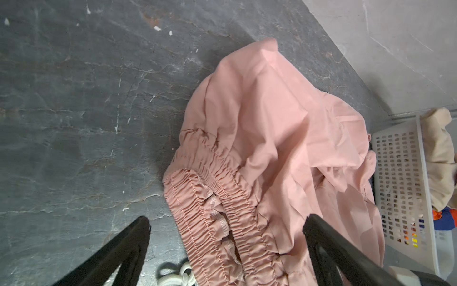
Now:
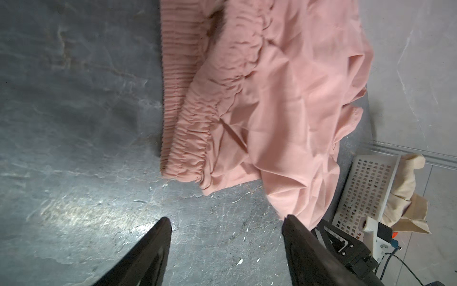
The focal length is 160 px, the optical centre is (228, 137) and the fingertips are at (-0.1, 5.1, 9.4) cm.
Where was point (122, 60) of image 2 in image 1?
[55, 100]
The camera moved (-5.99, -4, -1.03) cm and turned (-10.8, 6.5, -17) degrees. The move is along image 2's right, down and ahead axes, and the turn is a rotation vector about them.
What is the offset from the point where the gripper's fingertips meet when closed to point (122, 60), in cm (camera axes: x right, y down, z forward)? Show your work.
Match in image 1: (55, 100)
Lens distortion: small
Corrected for the turn = (55, 100) rotated by (10.8, -6.5, 17) degrees = (16, -9)
Parallax in x = 16 - 122 = -106 px
Pixels from centre = 16 - 228 = -212 px
Depth = (focal length * move right - pixels from centre * move ahead) / parallax = (160 * (-5.99) - (-212) * (-1.03)) / (-106) = (-958.4 - 218.36) / (-106) = -1176.76 / (-106) = 11.1 cm
Right of the camera ~ -7.4 cm
Down from the camera ~ -4.9 cm
Offset = (right, down, depth) - fingertips = (-7.4, -4.9, 11.1) - (-0.1, 5.1, 9.4) = (-7.3, -10.0, 1.7) cm
Between the fingers? no
